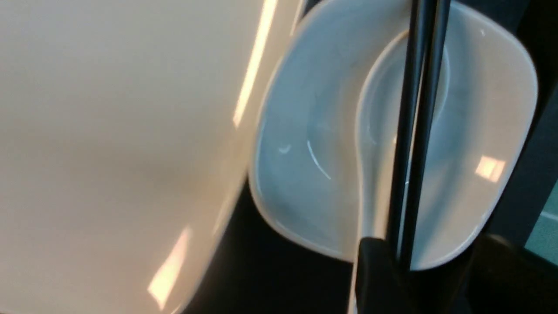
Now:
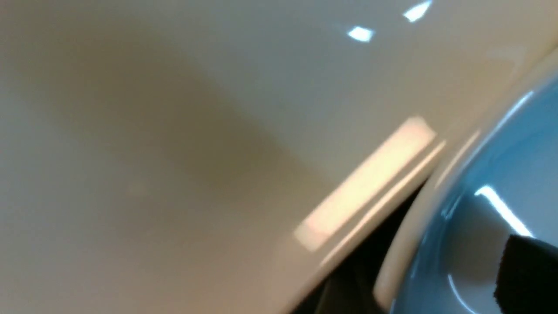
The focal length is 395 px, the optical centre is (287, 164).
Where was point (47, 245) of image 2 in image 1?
[132, 205]
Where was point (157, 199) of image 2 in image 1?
[172, 168]
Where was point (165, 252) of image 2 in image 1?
[186, 192]
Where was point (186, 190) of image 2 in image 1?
[183, 158]
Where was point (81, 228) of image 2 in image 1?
[143, 193]
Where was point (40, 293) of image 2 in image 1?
[137, 229]
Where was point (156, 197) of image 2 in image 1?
[171, 167]
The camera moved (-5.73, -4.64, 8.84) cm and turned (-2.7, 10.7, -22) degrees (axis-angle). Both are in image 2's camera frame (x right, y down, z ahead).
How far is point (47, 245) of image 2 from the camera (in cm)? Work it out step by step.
Same point in image 1: (132, 205)
Lens distortion: small
With the camera's turn undone = (132, 205) rotated by (2.7, -10.7, 22) degrees = (40, 108)
Shift in y = 108 - 245 = -137 px
Pixels from centre = 108 - 164 = -56 px
Depth = (focal length * move down - pixels from centre * move ahead) / shift = (395 * (-4.64) - (-56) * 8.84) / (-137) = (-1832.8 - (-495.04)) / (-137) = -1337.76 / (-137) = 9.8 cm
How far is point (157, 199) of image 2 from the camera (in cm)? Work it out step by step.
Same point in image 1: (172, 168)
Lens distortion: small
With the camera's turn undone = (172, 168) rotated by (2.7, -10.7, 22) degrees = (99, 88)
Shift in y = 88 - 199 = -111 px
Pixels from centre = 88 - 164 = -76 px
Depth = (focal length * move down - pixels from centre * move ahead) / shift = (395 * (-4.64) - (-76) * 8.84) / (-111) = (-1832.8 - (-671.84)) / (-111) = -1160.96 / (-111) = 10.5 cm
